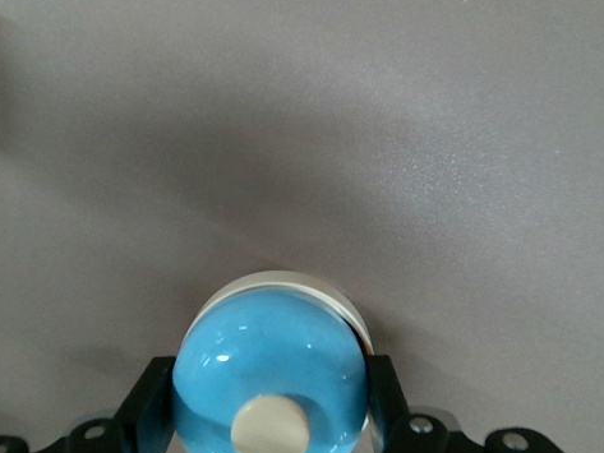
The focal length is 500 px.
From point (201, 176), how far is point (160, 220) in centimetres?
1.9

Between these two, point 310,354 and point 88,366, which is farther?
point 88,366

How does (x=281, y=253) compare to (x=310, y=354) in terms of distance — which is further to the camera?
(x=281, y=253)

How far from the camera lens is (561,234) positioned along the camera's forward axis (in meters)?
0.156

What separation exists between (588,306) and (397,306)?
0.061 meters

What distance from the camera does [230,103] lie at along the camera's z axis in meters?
0.152

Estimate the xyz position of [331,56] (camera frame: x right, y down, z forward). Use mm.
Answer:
(9, -52, 150)

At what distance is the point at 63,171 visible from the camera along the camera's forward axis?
15.7 centimetres

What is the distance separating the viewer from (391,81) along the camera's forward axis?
0.150m

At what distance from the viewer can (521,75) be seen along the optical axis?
0.490 feet

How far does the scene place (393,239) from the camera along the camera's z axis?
6.21 inches

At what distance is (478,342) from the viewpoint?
162 millimetres

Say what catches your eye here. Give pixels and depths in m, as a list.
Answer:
- bell (271,387): 0.129 m

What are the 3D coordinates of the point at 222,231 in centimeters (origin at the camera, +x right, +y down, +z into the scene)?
(-2.5, 0.1, 15.9)

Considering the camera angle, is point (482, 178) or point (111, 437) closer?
point (111, 437)

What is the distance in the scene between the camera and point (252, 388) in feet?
0.425

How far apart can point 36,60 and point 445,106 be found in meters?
0.129
